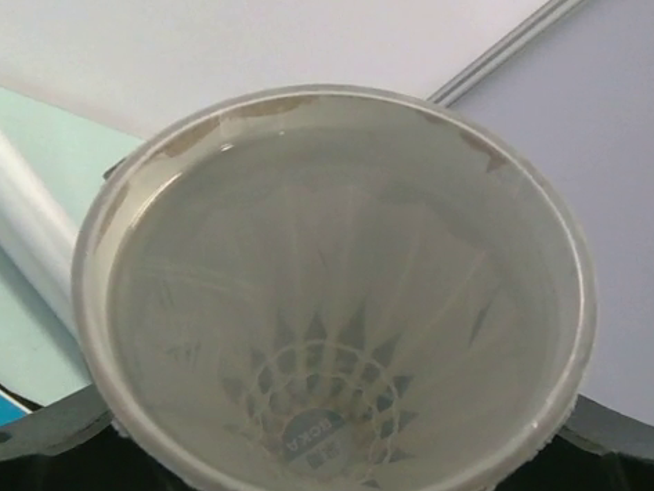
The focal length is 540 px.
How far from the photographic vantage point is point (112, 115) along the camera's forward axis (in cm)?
72.7

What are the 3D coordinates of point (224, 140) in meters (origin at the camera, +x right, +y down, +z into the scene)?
(-0.017, -0.018, 0.093)

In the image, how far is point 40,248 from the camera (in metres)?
0.485

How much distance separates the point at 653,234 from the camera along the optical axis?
784mm

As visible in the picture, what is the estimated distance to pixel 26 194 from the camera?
493mm

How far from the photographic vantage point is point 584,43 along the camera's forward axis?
35.07 inches

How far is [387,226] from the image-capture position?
4.15 inches

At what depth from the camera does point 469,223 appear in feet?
0.319

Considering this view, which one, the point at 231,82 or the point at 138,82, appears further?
the point at 231,82

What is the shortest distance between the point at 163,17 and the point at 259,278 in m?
0.621

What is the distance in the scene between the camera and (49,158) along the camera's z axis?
2.034 ft

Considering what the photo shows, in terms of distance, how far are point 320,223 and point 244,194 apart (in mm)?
16

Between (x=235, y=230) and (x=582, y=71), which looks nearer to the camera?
(x=235, y=230)

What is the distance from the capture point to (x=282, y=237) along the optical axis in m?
0.107

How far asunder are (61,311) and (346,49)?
0.535 meters

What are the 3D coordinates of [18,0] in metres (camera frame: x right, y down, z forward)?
(-0.312, -0.247, 0.563)

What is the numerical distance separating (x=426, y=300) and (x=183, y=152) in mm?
54

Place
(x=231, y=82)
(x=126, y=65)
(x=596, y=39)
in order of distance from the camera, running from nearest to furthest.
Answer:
(x=126, y=65) < (x=231, y=82) < (x=596, y=39)

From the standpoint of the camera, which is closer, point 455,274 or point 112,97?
point 455,274

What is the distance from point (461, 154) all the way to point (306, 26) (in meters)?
0.701

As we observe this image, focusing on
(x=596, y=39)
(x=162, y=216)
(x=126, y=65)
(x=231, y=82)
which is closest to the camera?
(x=162, y=216)

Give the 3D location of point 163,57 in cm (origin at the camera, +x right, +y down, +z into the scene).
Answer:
(-20.2, -23.3, 68.5)

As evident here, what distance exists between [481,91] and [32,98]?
0.717 metres
